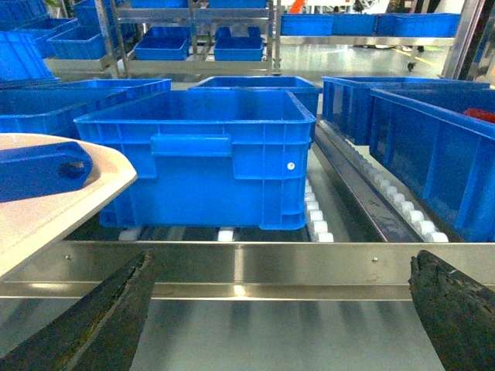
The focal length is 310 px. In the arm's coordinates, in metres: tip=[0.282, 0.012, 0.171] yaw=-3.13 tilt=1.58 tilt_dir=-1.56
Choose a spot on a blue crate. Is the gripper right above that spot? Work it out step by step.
Blue crate: pixel (200, 154)
Where the gripper would land: below the image
Gap right in the image ≈ -0.080 m
Gap up in the image ≈ 0.287 m
Image right, in the arm's axes = (cos(yaw), sin(yaw)) = (cos(-3.13), sin(-3.13)) = (-1.000, -0.012)
Image up, in the arm's axes = (-sin(yaw), cos(yaw)) = (0.012, -1.000)
Move = gap right × image right + gap up × image up = -0.080 × (-1.000, -0.012) + 0.287 × (0.012, -1.000) = (0.083, -0.286) m
New position = tip + move = (0.282, 0.012) + (0.083, -0.286) = (0.365, -0.274) m
Length of the move = √(0.083² + (-0.286)²) = 0.298 m
Lined up (within 0.02 m)? 0.298 ≥ 0.02, so no
